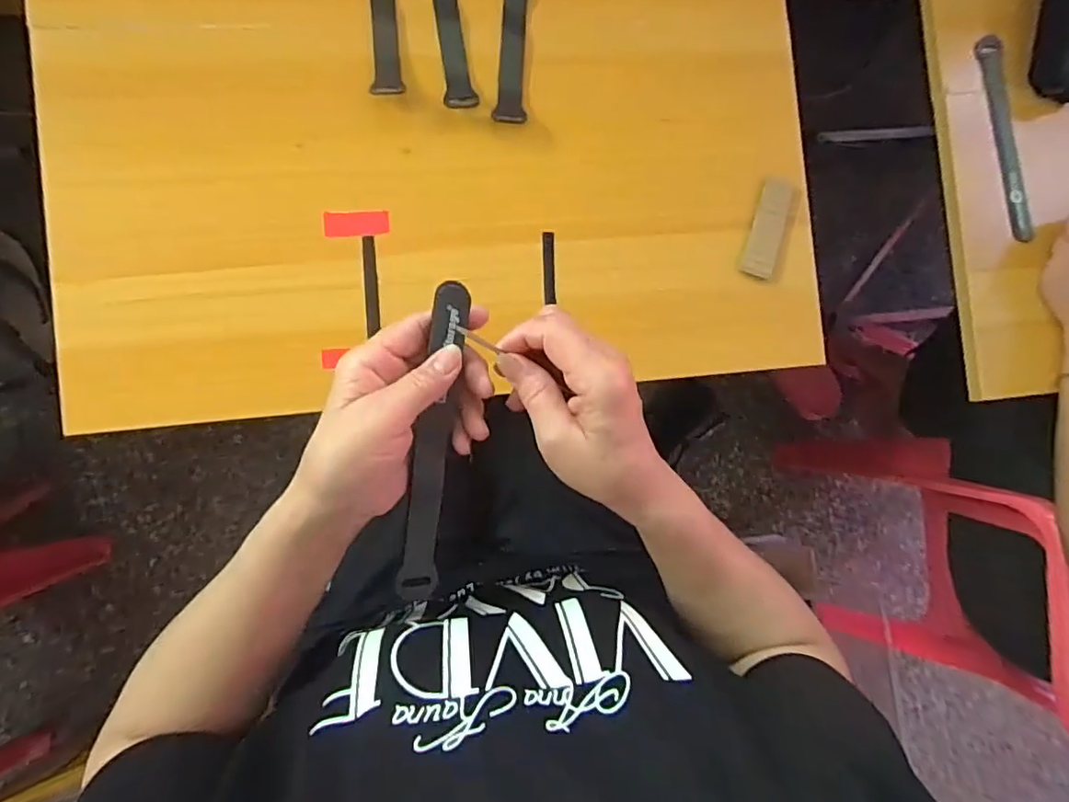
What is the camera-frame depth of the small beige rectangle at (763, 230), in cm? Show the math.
Edges: (784, 181), (753, 278)
Actual size parallel to the image plane ≈ 8.6 cm
Apparent size = √((784 - 753)² + (278 - 181)²) = 102 px
Focal length ≈ 580 px
Distance from the camera = focal length × actual size / apparent size = 580 × 8.6 / 102 = 48.9 cm
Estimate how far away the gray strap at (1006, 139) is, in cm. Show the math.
Edges: (985, 36), (1026, 242)
Actual size parallel to the image plane ≈ 20.3 cm
Apparent size = √((1026 - 985)² + (242 - 36)²) = 210 px
Distance from the camera = focal length × actual size / apparent size = 580 × 20.3 / 210 = 56.1 cm
